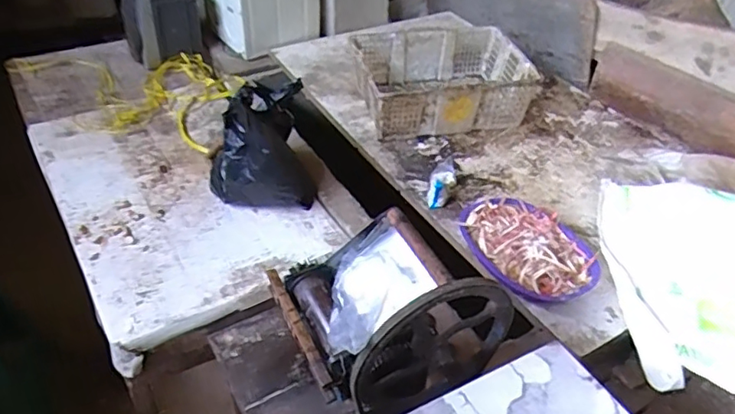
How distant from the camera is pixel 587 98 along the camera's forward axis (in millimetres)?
1793

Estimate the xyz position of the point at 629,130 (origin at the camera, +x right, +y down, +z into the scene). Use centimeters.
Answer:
(75.3, -21.9, 165.5)

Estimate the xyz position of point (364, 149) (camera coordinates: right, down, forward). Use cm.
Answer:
(-0.9, -15.5, 154.4)

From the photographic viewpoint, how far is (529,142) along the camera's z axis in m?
1.601

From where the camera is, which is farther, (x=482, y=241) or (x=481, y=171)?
(x=481, y=171)

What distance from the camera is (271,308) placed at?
44.61 inches

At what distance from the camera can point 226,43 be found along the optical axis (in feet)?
6.638

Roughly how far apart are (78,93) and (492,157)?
3.875ft

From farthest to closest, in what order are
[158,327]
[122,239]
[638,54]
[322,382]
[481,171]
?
[638,54], [481,171], [122,239], [158,327], [322,382]

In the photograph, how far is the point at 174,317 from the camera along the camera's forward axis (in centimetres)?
111.1

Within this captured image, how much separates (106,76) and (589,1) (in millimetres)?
1485

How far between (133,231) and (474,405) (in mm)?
847

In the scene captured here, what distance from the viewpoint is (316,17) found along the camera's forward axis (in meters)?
1.998

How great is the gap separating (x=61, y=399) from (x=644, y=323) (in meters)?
1.368

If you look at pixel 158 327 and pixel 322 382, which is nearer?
pixel 322 382

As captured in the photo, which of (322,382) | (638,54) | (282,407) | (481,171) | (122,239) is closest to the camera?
(322,382)

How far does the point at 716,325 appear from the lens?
3.397 feet

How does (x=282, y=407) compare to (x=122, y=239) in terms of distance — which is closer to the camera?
(x=282, y=407)

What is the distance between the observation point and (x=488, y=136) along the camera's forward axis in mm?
1604

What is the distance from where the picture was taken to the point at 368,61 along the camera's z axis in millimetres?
1751

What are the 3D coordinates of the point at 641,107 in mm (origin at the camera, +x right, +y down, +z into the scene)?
(819, -297, 1724)

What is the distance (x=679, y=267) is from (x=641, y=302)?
4.44 inches

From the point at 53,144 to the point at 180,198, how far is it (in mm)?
396
